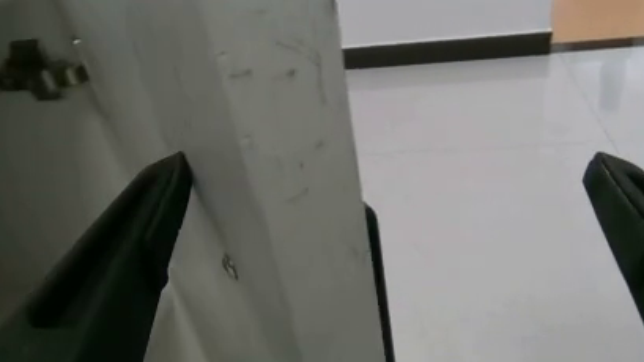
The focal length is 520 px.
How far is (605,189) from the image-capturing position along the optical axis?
0.374 ft

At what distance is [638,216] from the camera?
100mm

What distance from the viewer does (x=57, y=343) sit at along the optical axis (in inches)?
3.01

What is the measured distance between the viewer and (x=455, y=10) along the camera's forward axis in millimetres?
1638

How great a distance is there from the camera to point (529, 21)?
166.1 cm

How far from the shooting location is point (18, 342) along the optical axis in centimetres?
8.0
